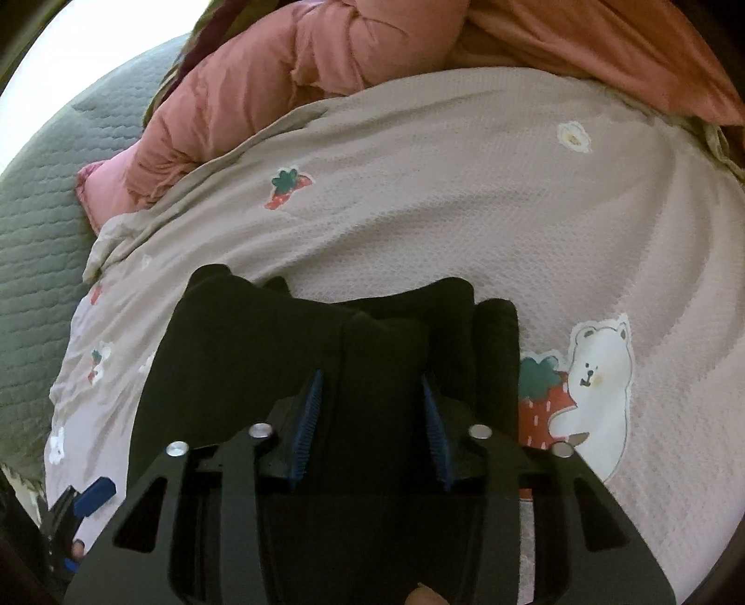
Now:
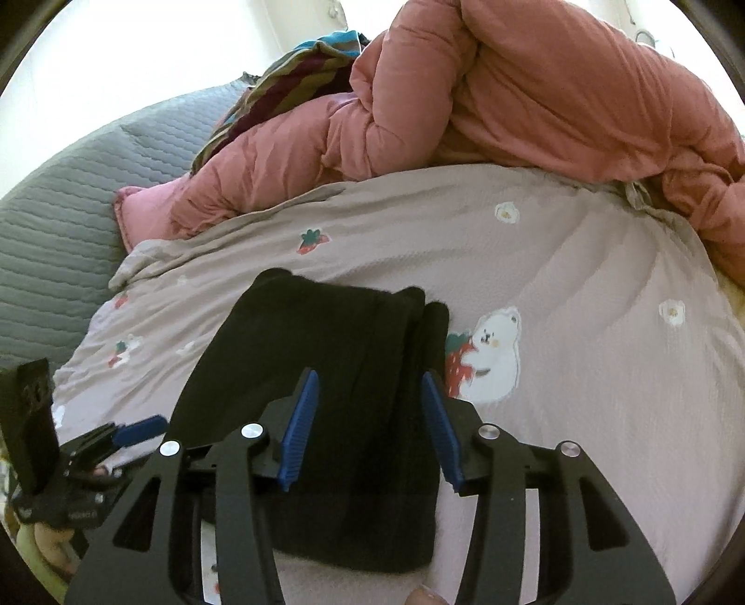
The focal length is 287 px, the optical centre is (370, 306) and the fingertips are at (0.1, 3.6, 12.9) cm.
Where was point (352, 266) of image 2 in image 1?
[347, 223]
